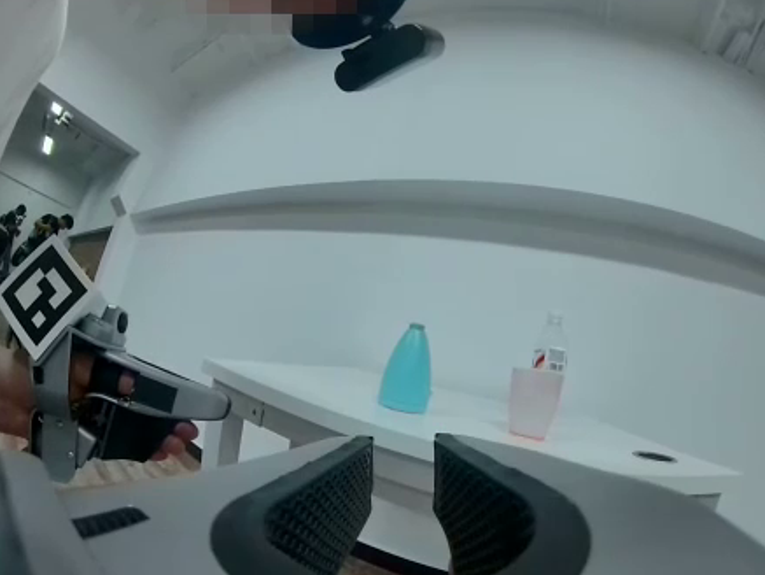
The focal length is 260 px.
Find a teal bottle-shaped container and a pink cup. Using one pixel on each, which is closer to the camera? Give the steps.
Teal bottle-shaped container: pixel (407, 369), depth ≈ 40.2 cm
Pink cup: pixel (531, 402), depth ≈ 33.8 cm
Depths: 33.8 < 40.2
Closer to the camera: pink cup
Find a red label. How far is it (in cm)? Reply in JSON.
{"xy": [548, 360], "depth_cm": 47.1}
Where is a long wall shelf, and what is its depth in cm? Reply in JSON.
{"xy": [547, 221], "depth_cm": 93.5}
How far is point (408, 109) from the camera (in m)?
1.07
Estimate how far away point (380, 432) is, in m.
0.29
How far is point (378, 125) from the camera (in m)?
1.09
